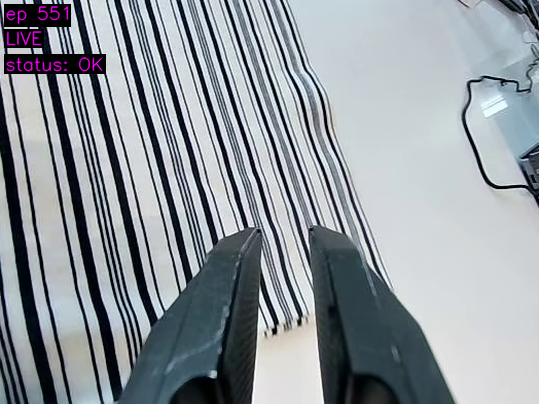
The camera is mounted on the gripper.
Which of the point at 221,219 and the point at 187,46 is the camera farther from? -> I think the point at 187,46.
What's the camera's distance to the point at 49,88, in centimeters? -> Maybe 14.5 centimeters.
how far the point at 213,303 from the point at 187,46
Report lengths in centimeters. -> It comes to 17.5 centimeters.
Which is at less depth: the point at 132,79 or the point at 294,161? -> The point at 132,79, it seems.
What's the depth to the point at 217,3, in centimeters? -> The depth is 21.9 centimeters.
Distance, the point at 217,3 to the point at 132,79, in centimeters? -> Looks like 9.5 centimeters.
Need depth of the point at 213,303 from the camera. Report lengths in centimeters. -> Roughly 6.3 centimeters.
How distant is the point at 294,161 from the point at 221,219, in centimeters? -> The distance is about 6.9 centimeters.
